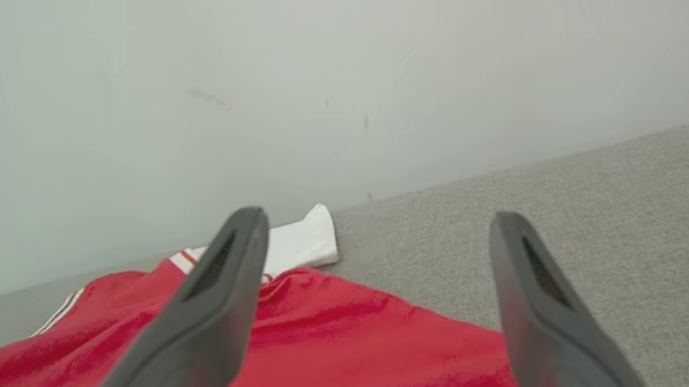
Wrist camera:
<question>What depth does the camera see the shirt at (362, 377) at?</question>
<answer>The camera is 26.4 cm from the shirt at (362, 377).</answer>
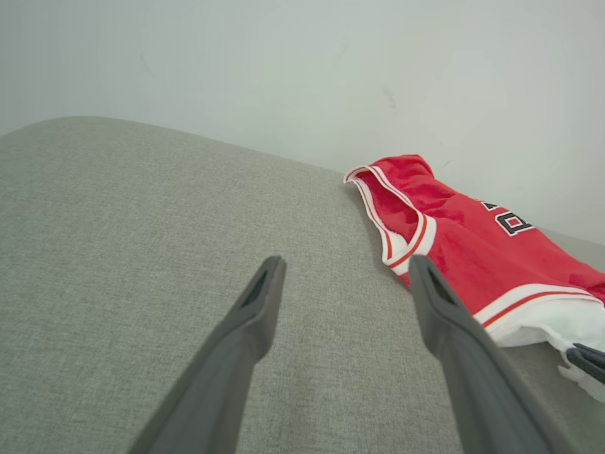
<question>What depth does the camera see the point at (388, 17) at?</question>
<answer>The camera is 46.6 cm from the point at (388, 17).</answer>
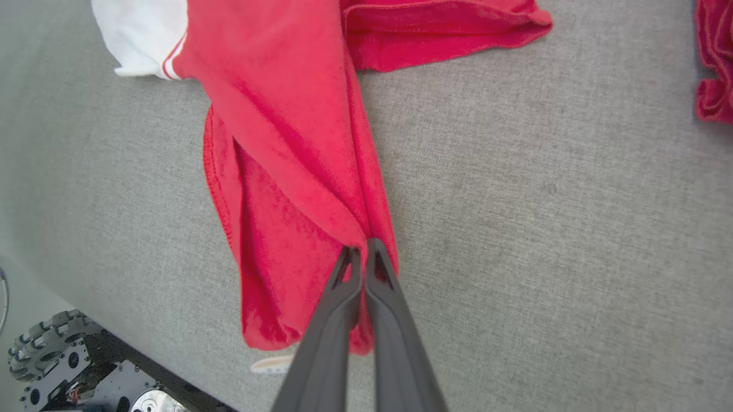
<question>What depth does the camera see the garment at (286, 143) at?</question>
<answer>The camera is 11.6 cm from the garment at (286, 143).</answer>
